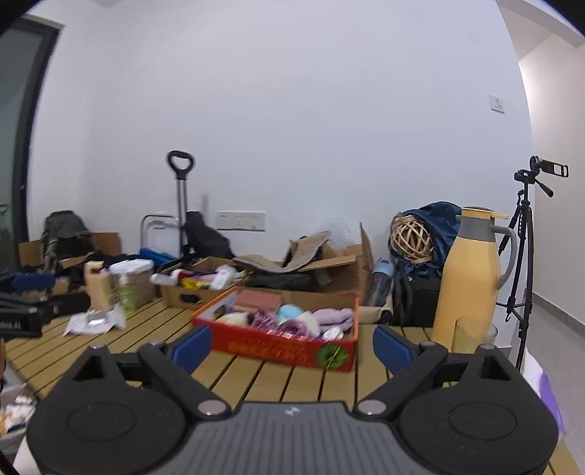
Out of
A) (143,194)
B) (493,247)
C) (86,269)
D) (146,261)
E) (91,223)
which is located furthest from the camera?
(91,223)

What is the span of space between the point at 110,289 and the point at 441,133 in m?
1.41

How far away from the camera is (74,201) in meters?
1.46

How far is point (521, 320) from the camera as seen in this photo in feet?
2.33

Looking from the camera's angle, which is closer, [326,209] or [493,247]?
[493,247]

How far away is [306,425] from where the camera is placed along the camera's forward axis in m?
0.05

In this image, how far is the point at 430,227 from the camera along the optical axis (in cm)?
92.7

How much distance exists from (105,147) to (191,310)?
1432mm

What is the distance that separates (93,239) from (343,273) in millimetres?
1544

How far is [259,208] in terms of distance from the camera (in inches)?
48.85

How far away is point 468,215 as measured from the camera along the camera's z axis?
0.46m

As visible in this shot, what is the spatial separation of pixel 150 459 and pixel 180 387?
0.091 ft

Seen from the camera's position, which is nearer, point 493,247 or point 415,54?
point 493,247

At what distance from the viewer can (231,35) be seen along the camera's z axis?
1.06m

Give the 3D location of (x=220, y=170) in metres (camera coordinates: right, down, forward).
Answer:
(-0.358, -0.457, 1.240)

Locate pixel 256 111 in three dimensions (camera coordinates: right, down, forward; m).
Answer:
(-0.177, -0.730, 1.141)

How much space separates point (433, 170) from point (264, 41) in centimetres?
105.7

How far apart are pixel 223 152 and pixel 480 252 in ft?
3.85

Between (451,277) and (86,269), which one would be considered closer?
(451,277)

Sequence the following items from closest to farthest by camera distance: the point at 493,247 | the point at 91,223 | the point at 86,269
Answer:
the point at 493,247
the point at 86,269
the point at 91,223

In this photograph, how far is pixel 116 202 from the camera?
139.6 centimetres

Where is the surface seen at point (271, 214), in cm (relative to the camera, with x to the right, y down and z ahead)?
(-10.2, -23.1, 123.5)

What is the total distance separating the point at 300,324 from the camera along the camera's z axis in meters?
0.49
